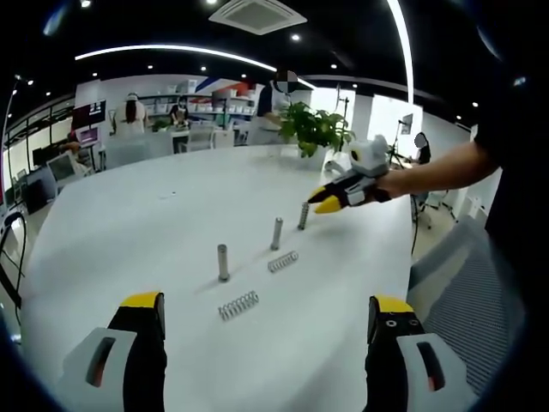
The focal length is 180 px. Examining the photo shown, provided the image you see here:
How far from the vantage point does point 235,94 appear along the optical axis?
14.925 feet

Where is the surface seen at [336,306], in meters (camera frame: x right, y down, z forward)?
(0.085, 0.123, 0.206)

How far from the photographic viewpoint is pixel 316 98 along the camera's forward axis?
475.2 centimetres

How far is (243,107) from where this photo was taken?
4.752 meters

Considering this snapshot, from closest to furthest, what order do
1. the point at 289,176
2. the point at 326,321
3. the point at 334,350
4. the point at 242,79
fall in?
1. the point at 334,350
2. the point at 326,321
3. the point at 289,176
4. the point at 242,79

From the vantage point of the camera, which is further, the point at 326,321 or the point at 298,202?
the point at 298,202

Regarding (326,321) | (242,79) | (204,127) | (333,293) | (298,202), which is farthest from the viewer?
(242,79)

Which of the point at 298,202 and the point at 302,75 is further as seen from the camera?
the point at 302,75

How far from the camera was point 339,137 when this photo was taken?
31.27 inches

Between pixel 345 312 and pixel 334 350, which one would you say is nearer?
pixel 334 350

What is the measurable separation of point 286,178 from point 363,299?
52.1 cm

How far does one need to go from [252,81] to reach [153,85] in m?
2.991

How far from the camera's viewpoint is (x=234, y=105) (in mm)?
4590

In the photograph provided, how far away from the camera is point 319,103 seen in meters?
4.765

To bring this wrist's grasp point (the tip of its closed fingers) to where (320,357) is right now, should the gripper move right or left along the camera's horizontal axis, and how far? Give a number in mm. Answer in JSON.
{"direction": "right", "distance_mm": 48}

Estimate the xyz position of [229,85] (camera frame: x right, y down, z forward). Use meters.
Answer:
(-1.265, -3.794, 4.322)

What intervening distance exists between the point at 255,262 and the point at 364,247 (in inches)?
8.61

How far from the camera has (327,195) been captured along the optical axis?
13.97 inches

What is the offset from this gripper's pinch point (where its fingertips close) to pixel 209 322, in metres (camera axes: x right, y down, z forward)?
(-0.074, 0.065, 0.055)

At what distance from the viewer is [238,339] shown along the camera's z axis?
0.158m

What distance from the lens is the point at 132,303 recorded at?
0.238 feet

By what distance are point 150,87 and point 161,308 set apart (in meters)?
5.351

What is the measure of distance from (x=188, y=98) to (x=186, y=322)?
5379 millimetres

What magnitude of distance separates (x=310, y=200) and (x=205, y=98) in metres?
5.319

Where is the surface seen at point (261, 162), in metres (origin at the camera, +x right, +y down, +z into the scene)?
(-0.054, -0.250, 0.876)

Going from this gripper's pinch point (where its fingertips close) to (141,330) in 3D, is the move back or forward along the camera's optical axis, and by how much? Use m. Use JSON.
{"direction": "back", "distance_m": 0.061}

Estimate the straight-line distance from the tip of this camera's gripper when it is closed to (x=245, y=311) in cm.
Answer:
10.2
